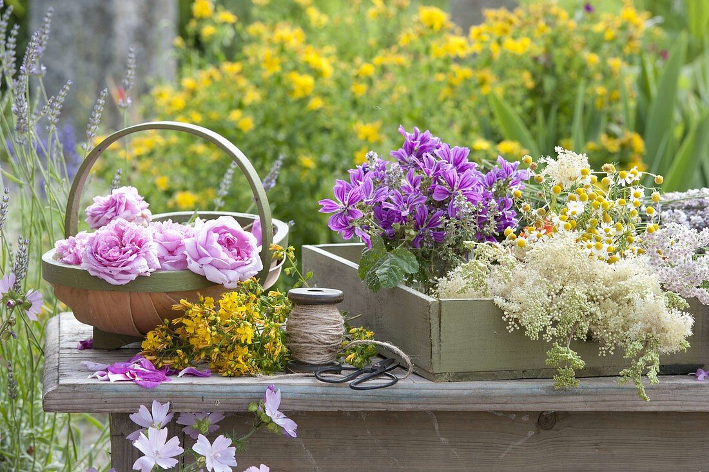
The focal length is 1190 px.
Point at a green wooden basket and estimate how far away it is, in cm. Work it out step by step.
Location: (161, 285)
Edge pixels: (73, 313), (259, 178)
Span in the image = √((259 - 73)² + (313 - 178)²) = 230 px
True span ≈ 26.2 cm
Depth = focal length · true span / span in the image = 1190 · 26.2 / 230 = 135.6 cm
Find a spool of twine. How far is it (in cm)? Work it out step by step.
Location: (314, 325)
Edge pixels: (314, 364), (316, 288)
Span in the image = √((316 - 314)² + (364 - 288)²) = 76 px
True span ≈ 8.6 cm
Depth = focal length · true span / span in the image = 1190 · 8.6 / 76 = 134.7 cm
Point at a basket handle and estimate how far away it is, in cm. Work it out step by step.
Location: (196, 131)
Edge pixels: (82, 164), (265, 194)
Span in the image = √((265 - 82)² + (194 - 164)²) = 185 px
True span ≈ 22.2 cm
Depth = focal length · true span / span in the image = 1190 · 22.2 / 185 = 142.8 cm
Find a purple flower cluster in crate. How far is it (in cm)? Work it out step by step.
Location: (425, 196)
Edge pixels: (320, 202), (523, 187)
Span in the image = √((523 - 320)² + (202 - 187)²) = 204 px
True span ≈ 24.2 cm
Depth = focal length · true span / span in the image = 1190 · 24.2 / 204 = 141.2 cm
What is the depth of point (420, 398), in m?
1.31
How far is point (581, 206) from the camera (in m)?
1.36
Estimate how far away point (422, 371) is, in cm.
134.2
